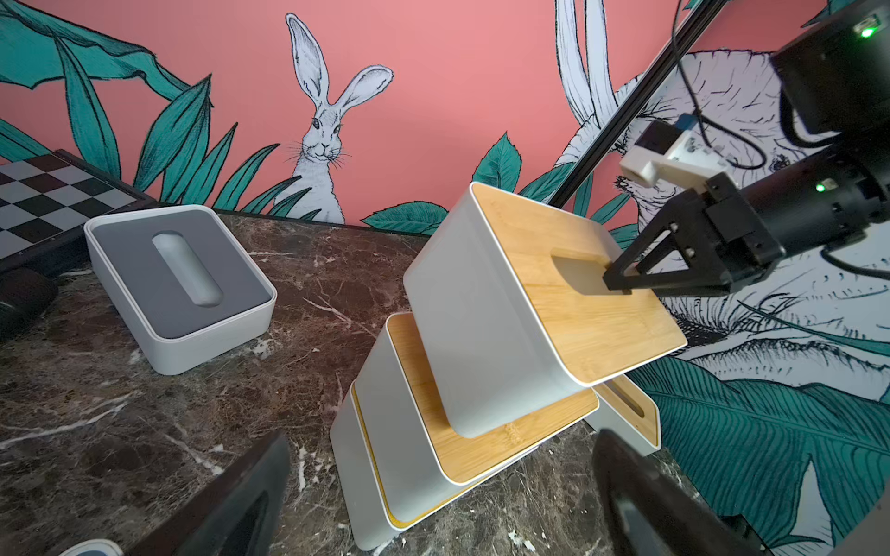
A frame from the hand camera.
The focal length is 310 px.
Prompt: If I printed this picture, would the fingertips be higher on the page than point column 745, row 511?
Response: yes

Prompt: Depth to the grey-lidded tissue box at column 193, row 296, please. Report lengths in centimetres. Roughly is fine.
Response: about 34 centimeters

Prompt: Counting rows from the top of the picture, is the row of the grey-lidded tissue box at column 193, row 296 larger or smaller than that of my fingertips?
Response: smaller

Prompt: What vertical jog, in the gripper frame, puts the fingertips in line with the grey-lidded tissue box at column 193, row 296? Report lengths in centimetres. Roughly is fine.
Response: down: 9 centimeters

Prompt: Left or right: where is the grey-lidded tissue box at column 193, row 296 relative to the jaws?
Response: left

